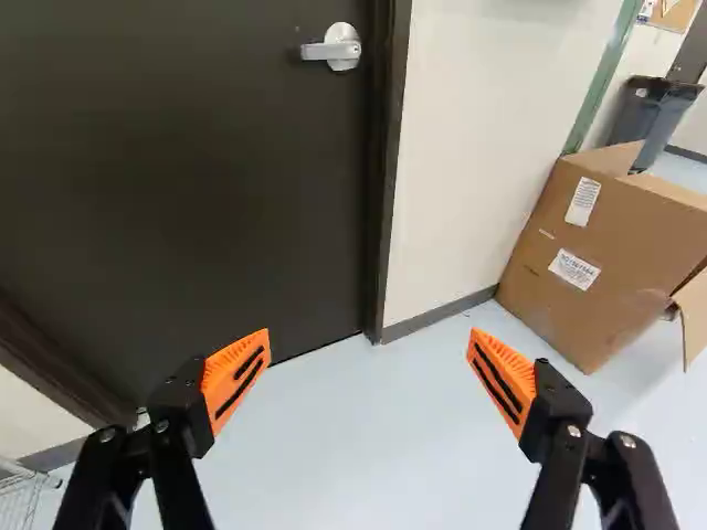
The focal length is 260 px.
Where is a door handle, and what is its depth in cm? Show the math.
Position in the image: (339, 49)
Edge pixels: (301, 46), (360, 46)
Apparent size = 360 - 301 = 59 px
Actual size ≈ 11.6 cm
Depth = focal length · actual size / apparent size = 260 · 11.6 / 59 = 51.1 cm
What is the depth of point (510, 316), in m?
1.262
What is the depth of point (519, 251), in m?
1.129
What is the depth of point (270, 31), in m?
0.494
